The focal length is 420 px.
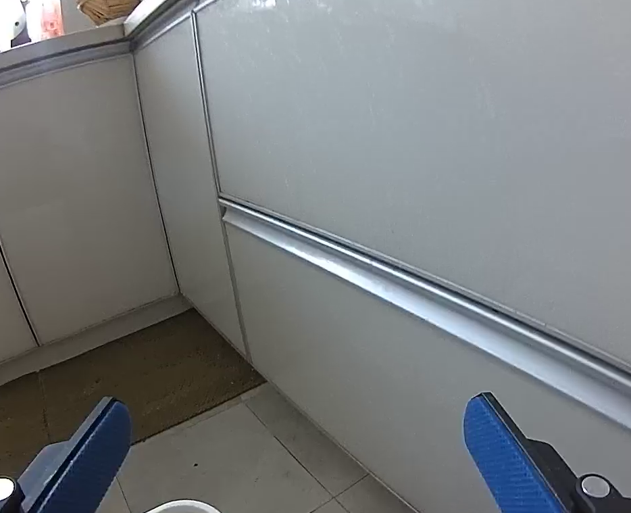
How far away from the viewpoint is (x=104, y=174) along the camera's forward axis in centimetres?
83.6

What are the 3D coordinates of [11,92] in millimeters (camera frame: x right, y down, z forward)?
(-625, -357, 648)

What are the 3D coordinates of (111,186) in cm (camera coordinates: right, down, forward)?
(-45.8, -16.3, 85.2)

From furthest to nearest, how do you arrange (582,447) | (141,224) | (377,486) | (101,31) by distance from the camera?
(141,224) > (101,31) > (377,486) > (582,447)

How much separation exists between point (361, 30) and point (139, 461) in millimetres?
730

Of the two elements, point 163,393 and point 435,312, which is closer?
point 435,312

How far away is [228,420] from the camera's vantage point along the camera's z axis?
0.727 meters

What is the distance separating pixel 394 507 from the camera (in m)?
0.530

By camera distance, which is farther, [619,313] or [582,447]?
[582,447]

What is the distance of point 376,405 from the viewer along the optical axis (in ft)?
1.450

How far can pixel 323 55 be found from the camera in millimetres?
340

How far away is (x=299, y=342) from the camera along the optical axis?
1.806 feet

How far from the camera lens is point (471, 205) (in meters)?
0.269

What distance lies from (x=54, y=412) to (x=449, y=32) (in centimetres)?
96.1

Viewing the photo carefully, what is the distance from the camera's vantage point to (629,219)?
0.585ft

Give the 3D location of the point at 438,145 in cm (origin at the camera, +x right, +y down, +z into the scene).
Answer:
(8.7, -7.8, 27.7)

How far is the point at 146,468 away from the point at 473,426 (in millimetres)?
698

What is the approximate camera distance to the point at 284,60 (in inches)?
15.24

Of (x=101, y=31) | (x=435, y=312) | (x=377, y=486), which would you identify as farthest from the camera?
(x=101, y=31)

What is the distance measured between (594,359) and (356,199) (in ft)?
0.778

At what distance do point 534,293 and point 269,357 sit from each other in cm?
48.9

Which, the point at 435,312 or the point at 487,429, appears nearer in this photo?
the point at 487,429

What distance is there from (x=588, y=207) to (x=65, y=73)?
92.9 cm
